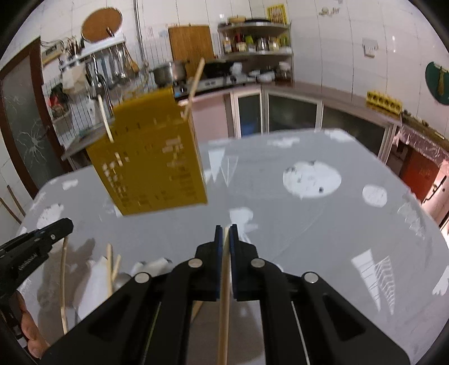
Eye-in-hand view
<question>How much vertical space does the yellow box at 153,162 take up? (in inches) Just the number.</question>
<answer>6.0</answer>
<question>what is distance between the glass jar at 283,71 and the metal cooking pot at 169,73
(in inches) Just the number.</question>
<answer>45.6</answer>
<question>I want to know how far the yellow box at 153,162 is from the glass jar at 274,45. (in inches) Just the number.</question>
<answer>71.3</answer>
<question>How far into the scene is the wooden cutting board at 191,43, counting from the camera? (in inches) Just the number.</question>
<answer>48.2</answer>
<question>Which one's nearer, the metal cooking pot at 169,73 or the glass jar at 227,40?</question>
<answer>metal cooking pot</answer>
